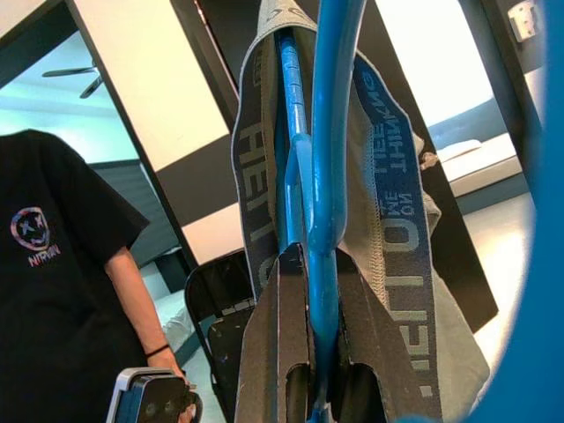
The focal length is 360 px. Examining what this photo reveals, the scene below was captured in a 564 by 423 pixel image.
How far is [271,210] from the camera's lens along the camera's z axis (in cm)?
14.7

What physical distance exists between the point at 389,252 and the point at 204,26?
3.554 ft

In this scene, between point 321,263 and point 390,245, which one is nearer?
point 321,263

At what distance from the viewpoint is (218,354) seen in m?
1.13

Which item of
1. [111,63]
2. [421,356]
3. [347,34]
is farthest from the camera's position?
[111,63]

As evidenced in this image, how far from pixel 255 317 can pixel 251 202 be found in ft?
0.24

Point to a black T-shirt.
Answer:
(63, 291)

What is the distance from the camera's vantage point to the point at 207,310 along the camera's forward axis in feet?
3.83

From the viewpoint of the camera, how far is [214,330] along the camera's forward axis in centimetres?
116.1

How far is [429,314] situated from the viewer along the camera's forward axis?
0.13 meters

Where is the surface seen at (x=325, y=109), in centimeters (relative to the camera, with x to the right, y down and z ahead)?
(0.8, -1.7, 6.5)

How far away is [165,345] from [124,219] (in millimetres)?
319

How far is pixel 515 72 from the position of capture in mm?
1048

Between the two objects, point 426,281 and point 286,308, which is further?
point 426,281

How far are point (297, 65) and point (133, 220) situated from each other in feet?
2.76

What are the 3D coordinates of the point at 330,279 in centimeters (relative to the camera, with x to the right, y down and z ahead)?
(1.0, 1.5, 7.3)

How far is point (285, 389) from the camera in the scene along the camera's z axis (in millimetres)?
61

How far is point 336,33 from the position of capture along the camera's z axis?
61mm
